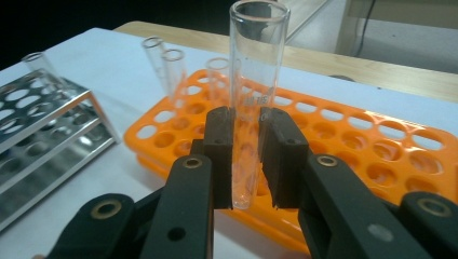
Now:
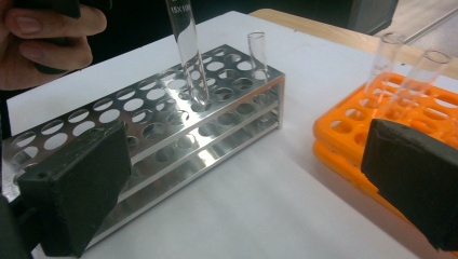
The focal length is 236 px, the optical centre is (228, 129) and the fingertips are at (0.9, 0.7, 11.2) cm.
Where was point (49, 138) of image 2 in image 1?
out of view
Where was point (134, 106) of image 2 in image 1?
out of view
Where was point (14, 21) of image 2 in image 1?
out of view
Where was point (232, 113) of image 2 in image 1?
[41, 142]
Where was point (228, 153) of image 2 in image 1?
[53, 184]
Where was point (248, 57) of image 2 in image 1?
[55, 80]
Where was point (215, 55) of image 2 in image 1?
[25, 83]
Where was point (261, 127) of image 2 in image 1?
[96, 147]
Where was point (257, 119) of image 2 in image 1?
[78, 141]
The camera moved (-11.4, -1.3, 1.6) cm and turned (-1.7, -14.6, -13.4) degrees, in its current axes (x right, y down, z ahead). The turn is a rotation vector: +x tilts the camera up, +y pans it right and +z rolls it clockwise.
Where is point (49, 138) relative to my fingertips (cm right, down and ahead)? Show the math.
Same point in image 1: out of view, so can't triangulate
Depth by eye ≈ 19.9 cm
Right of the camera ≈ -15.3 cm
Down from the camera ≈ 0.8 cm
Offset = (right, down, depth) - fingertips = (-15.3, 0.8, 19.9) - (0.9, 0.7, 11.2) = (-16.2, 0.1, 8.7) cm
If I closed now, would that point be between the fingertips? no
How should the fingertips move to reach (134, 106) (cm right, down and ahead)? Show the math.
Same point in image 1: out of view, so can't triangulate
Depth by eye ≈ 21.9 cm
Right of the camera = (x - centre x) * depth / focal length = (134 - 228) * 21.9 / 236 = -8.7 cm
Down from the camera = (y - centre y) * depth / focal length = (106 - 129) * 21.9 / 236 = -2.1 cm
Offset = (right, down, depth) - fingertips = (-8.7, -2.1, 21.9) - (0.9, 0.7, 11.2) = (-9.6, -2.8, 10.7) cm
If I closed now, would that point be between the fingertips? no
